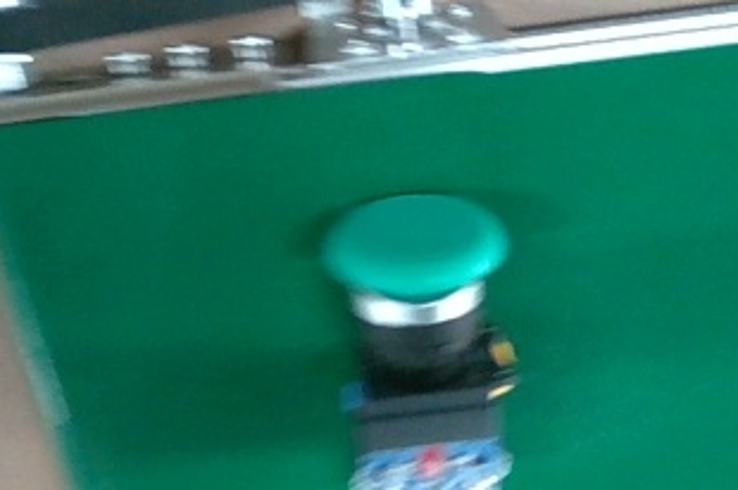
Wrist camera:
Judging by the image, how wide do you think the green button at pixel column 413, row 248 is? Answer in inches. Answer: Roughly 1.0 in.
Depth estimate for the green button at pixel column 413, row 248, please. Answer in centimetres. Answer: Roughly 21.6 cm from the viewpoint.
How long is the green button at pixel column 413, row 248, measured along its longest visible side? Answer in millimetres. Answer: Best guess, 43 mm.
